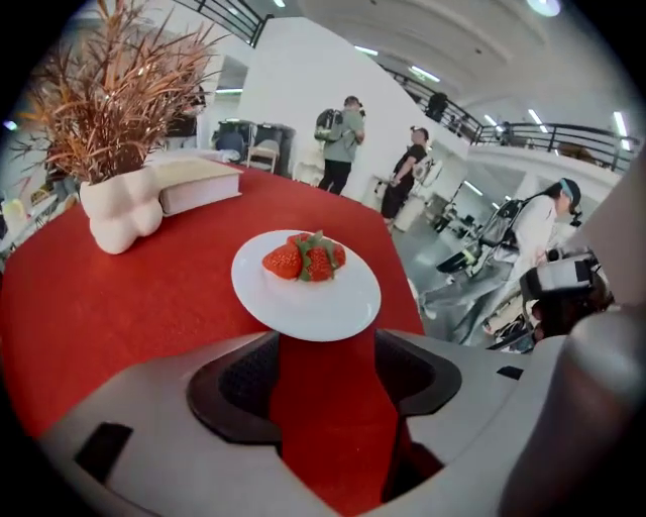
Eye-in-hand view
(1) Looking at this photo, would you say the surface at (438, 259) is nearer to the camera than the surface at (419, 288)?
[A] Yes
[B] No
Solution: [B]
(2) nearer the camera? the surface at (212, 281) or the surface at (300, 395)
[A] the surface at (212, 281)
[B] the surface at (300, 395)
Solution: [B]
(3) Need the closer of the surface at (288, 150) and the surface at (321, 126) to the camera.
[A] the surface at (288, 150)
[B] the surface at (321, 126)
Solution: [B]
